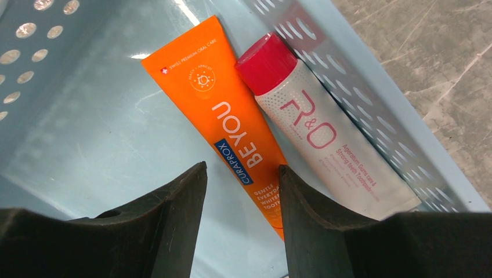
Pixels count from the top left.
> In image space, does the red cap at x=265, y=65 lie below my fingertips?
No.
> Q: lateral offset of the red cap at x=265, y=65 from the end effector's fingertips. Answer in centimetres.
For the red cap at x=265, y=65: 1.3 centimetres right.
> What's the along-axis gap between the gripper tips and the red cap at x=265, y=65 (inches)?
Looks like 0.9 inches.
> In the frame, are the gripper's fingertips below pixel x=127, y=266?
No.
